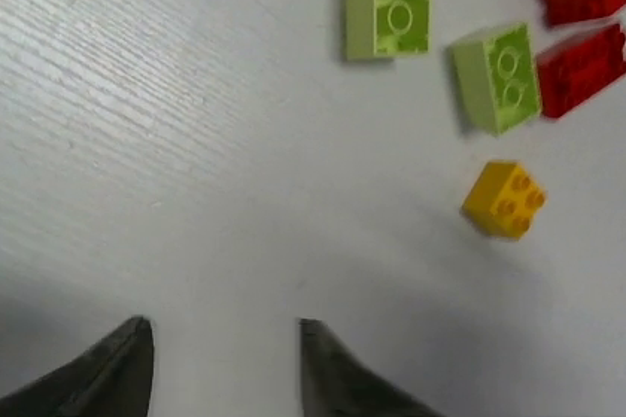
Please state whether the yellow-orange lego at x=503, y=204 is down or up from the yellow-green lego at x=386, y=8 in the image frame.
Answer: down
Going from the small red lego at x=589, y=60 to the yellow-green lego at x=386, y=8, what are the camera-frame left/right, up/down and forward/back distances? (in millimeters)
Answer: 123 to the left, 0 up, 61 back
Is the yellow-orange lego at x=503, y=204 placed to the left of the hand?
Answer: Nope
fingertips short of the yellow-orange lego at x=503, y=204 after moving the gripper 60 millimeters forward?
Answer: Yep
